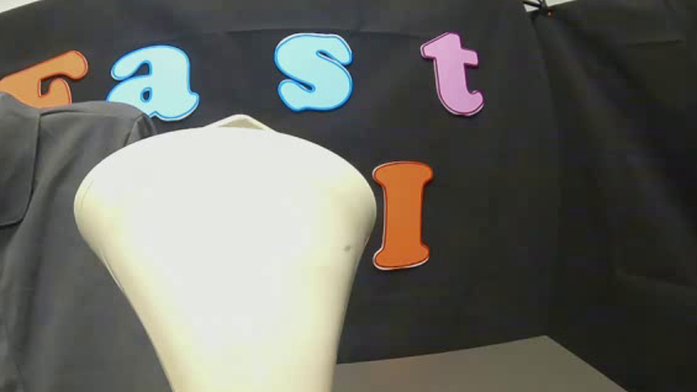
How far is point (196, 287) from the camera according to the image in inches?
4.03

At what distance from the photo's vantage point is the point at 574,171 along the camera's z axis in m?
1.25

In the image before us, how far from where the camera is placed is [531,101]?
4.149 feet

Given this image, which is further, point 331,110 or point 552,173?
point 552,173

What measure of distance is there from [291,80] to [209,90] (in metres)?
0.21

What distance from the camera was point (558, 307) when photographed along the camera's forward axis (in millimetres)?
1268

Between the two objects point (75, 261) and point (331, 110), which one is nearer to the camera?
point (75, 261)

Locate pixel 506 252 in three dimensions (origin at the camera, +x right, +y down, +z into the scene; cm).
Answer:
(51.7, 18.2, 123.3)

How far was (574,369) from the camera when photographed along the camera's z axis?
518mm

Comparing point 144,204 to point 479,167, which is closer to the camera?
point 144,204

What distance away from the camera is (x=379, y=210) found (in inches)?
43.22

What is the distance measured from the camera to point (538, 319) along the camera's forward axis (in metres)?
1.29

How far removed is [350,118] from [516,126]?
574 millimetres

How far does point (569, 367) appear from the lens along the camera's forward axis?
1.720 feet

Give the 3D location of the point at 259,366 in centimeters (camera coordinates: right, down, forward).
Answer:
(-2.3, 5.3, 9.8)

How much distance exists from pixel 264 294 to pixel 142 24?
107.9cm

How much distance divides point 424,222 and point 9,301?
3.380ft

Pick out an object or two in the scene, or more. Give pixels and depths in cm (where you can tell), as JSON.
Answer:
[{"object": "black cloth wall", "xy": [647, 183]}, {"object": "cream-white plastic garment steamer", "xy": [233, 306], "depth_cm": 10.3}]
